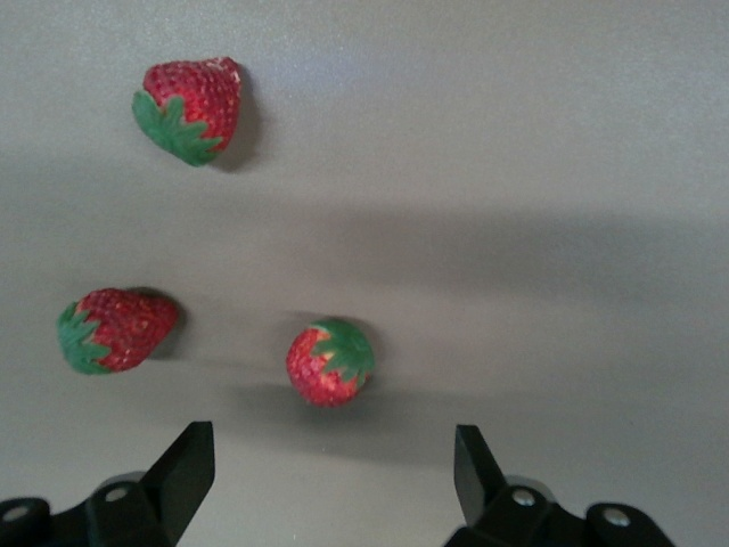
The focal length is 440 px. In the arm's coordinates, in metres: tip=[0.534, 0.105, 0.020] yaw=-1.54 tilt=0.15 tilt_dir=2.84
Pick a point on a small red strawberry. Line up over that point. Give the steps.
Small red strawberry: pixel (330, 359)
Spot straight below the gripper: (344, 401)
Gap right in the picture ≈ -0.002 m
Gap up in the picture ≈ 0.030 m
Picture right, in the arm's axes = (cos(yaw), sin(yaw)) = (cos(-1.54), sin(-1.54)) = (0.031, -1.000)
Picture up, in the arm's axes = (-sin(yaw), cos(yaw)) = (1.000, 0.031)
Move = gap right · picture right + gap up · picture up = -0.002 · (0.031, -1.000) + 0.030 · (1.000, 0.031) = (0.030, 0.003) m
Target = tip + move = (0.534, 0.105) + (0.030, 0.003) = (0.564, 0.108) m
Distance to move = √(0.030² + 0.003²) = 0.030 m
Lined up to begin with (within 0.02 m)? 0.030 ≥ 0.02, so no
